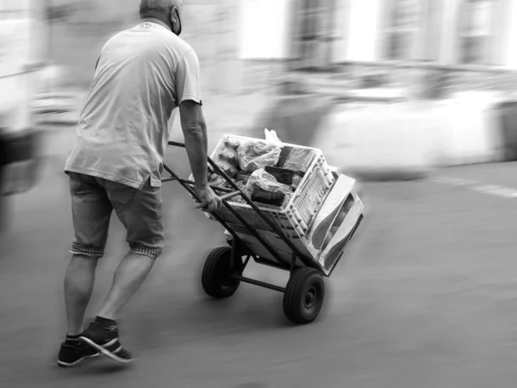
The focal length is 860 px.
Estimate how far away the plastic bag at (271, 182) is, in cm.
487.7
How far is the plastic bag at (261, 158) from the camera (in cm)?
509.0
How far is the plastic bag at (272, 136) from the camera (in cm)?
522.7
